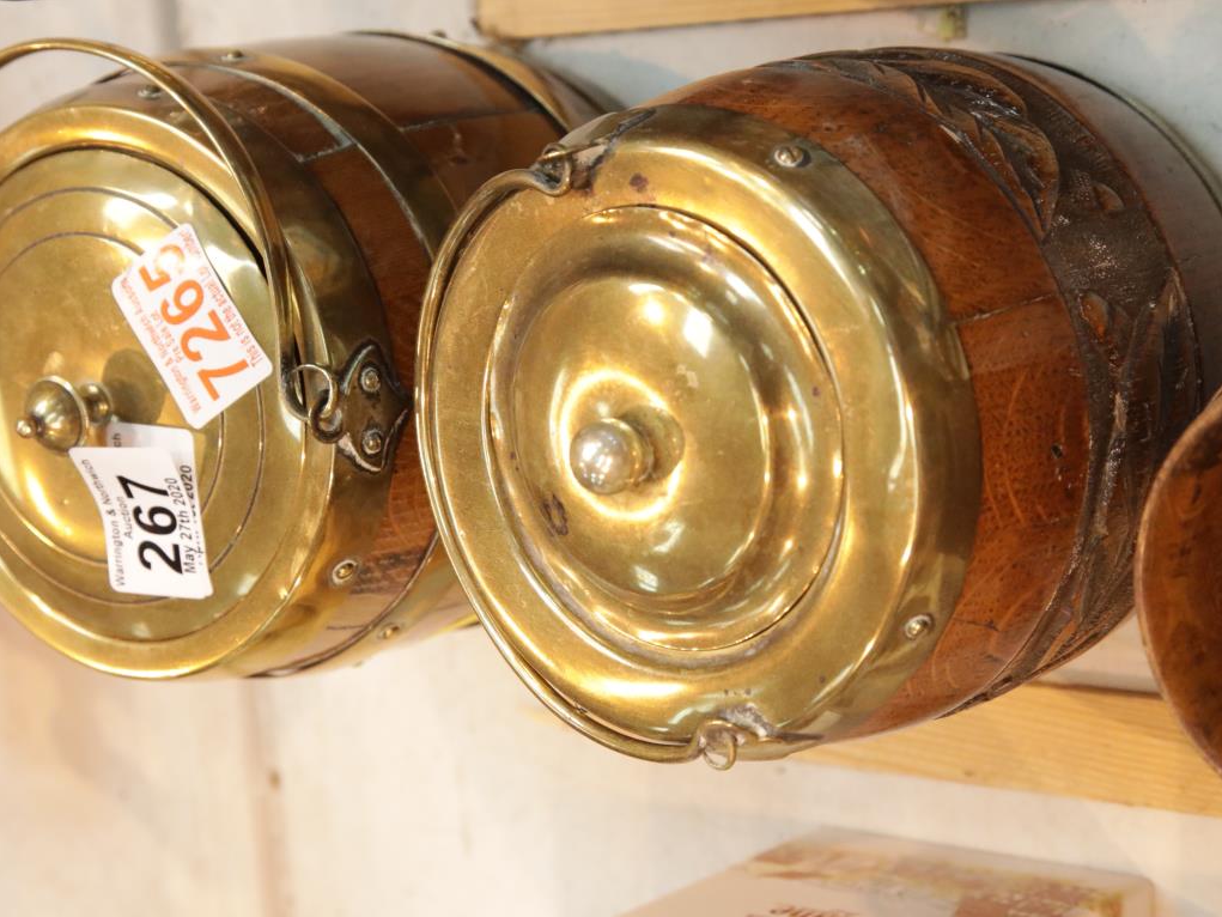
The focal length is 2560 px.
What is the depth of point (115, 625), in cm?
64.6
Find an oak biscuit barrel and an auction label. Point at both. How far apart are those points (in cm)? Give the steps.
Oak biscuit barrel: at (820, 394), depth ≈ 52.0 cm
Auction label: at (189, 327), depth ≈ 60.9 cm
Difference in the image plane ≈ 14.6 cm
Depth difference = 60.9 - 52.0 = 8.9 cm
Distance = √(difference in the image plane² + depth difference²) = √(14.6² + 8.9²) = 17.1 cm
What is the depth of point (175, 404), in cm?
61.7
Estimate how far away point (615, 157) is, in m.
0.54
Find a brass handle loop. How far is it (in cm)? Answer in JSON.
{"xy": [218, 139], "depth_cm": 59.3}
